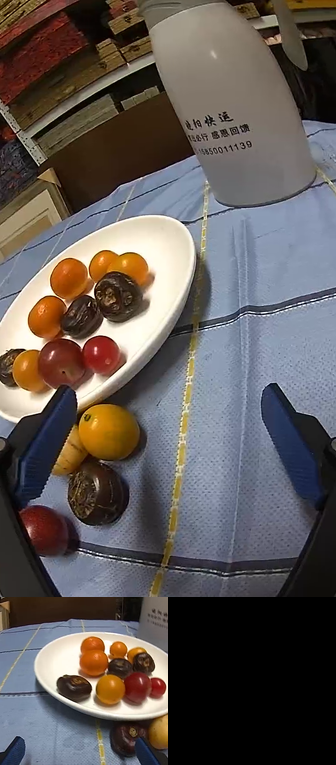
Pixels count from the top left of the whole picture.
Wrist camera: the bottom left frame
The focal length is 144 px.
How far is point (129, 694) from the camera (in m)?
0.177
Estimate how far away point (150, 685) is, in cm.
17.2
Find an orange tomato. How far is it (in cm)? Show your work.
Location: (110, 689)
Edge pixels: (110, 674), (110, 706)
Apparent size = 706 - 674 = 32 px
Real size ≈ 3.9 cm
Depth = focal length * real size / apparent size = 144 * 3.9 / 32 = 17.6 cm
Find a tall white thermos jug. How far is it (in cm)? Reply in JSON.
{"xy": [164, 606], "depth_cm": 26.6}
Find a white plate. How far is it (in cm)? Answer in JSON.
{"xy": [58, 657], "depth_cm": 26.4}
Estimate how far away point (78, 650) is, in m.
0.294
